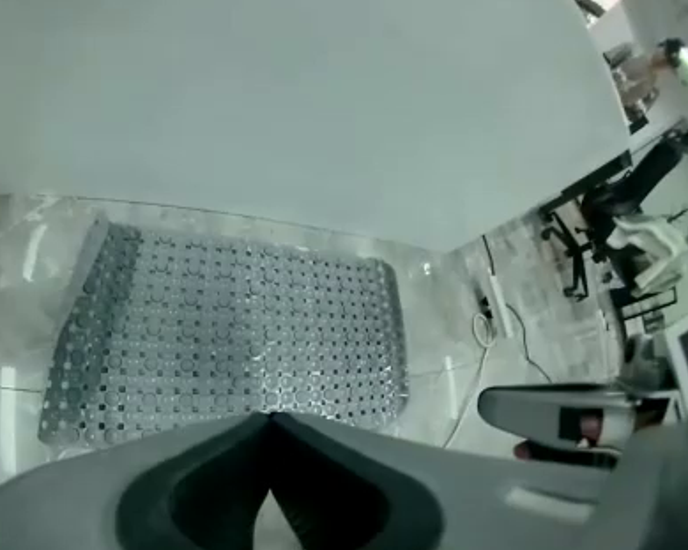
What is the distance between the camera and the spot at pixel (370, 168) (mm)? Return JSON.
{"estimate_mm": 476}
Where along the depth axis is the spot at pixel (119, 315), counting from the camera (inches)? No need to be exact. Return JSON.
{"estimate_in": 12}
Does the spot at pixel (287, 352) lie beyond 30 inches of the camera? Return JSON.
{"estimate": false}
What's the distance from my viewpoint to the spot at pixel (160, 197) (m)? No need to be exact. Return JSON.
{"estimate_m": 0.40}
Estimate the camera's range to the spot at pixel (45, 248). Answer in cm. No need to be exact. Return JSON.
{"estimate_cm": 27}
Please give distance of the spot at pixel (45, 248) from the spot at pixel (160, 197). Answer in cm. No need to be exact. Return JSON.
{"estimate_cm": 23}
